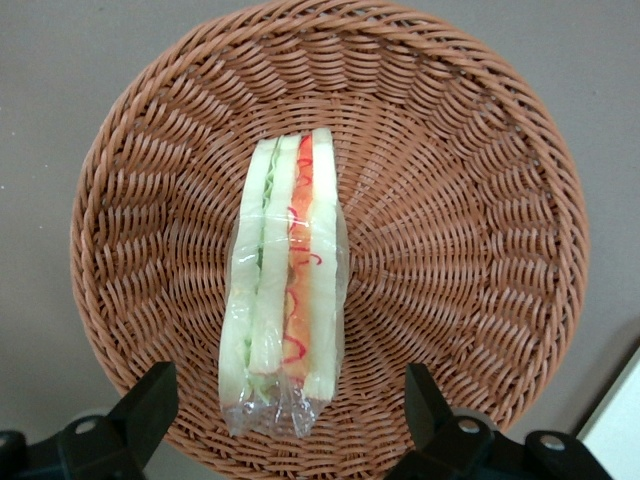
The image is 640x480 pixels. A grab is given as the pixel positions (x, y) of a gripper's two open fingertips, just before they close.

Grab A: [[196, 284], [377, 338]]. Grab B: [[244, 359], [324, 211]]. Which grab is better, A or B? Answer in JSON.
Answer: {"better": "A", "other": "finger_hits_object"}

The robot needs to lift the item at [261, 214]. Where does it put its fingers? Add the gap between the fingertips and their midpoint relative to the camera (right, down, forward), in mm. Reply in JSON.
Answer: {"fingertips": [[198, 302], [370, 275]], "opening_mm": 80, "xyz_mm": [-18, 20, 175]}

